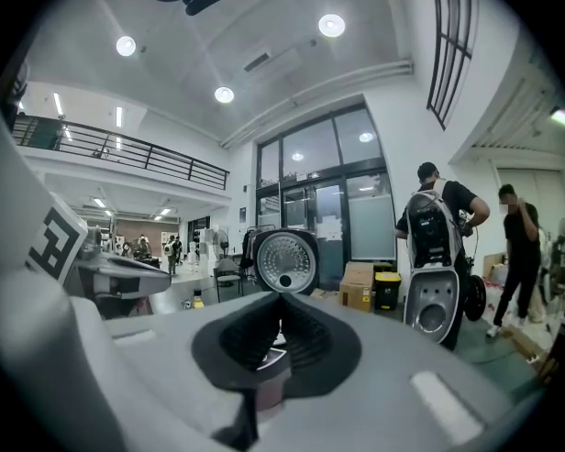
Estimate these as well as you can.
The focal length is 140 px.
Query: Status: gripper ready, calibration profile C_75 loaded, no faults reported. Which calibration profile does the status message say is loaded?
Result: The loaded calibration profile is C_75.
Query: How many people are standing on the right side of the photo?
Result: Two people
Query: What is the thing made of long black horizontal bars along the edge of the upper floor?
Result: It is a railing.
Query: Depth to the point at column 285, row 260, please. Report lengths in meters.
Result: 0.50
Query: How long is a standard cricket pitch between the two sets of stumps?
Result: 22 yards (about 20 metres)
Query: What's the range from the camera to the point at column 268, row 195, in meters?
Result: 3.88
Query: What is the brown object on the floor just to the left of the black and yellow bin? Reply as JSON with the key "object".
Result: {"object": "cardboard box"}
